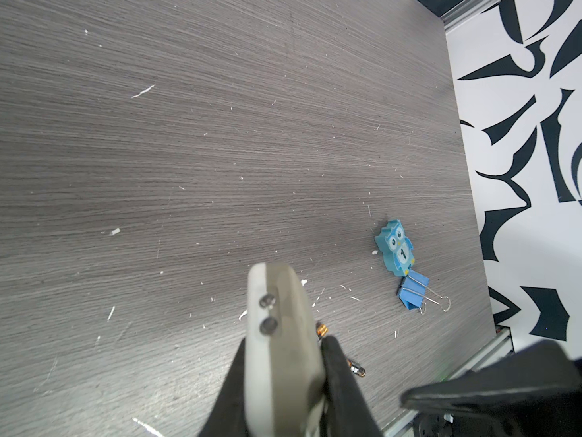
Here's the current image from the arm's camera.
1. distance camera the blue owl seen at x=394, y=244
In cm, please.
38.8 cm.
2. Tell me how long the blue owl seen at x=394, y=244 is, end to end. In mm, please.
75 mm.
